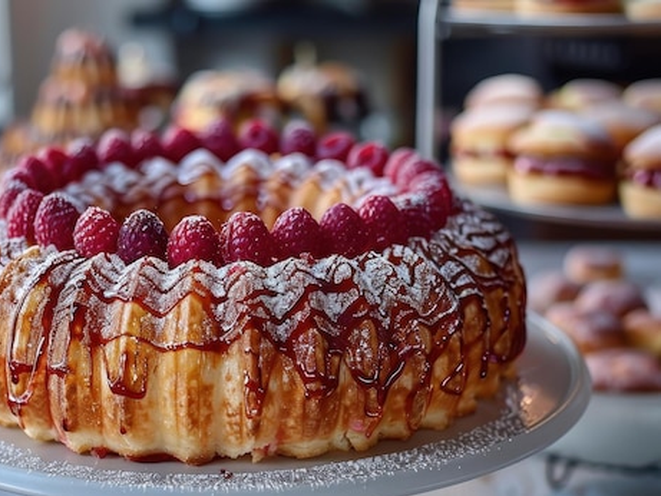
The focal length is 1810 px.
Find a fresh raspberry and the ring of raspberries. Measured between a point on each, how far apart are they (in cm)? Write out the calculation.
Fresh raspberry: at (55, 221), depth ≈ 76.4 cm
Ring of raspberries: at (243, 228), depth ≈ 74.0 cm
Gap across the image ≈ 7.9 cm
Depth gap = 76.4 − 74.0 = 2.4 cm
Total distance = √(gap across the image² + depth gap²) = √(7.9² + 2.4²) = 8.3 cm
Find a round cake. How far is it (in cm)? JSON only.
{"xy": [224, 297], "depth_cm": 71.7}
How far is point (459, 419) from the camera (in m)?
0.76
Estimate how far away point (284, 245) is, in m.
0.75
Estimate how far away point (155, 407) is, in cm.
71.3
